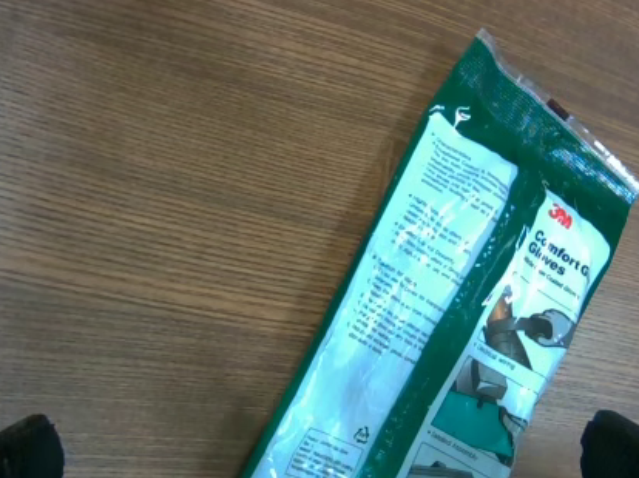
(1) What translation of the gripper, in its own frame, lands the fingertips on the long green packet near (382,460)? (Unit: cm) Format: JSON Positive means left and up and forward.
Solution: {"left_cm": -2.7, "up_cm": -10.7, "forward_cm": 9.4}
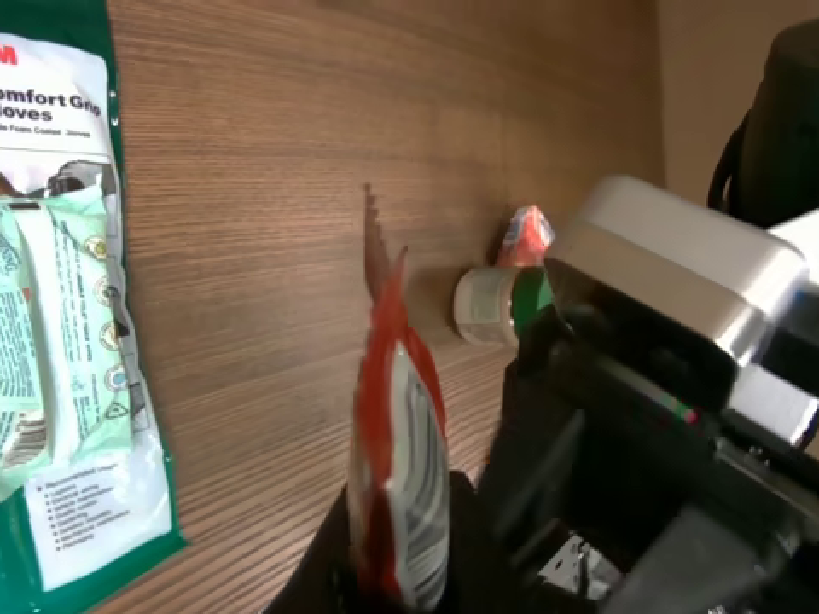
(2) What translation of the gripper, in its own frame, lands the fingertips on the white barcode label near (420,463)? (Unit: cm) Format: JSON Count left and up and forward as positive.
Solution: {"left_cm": -0.3, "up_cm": 2.2, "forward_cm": -1.4}
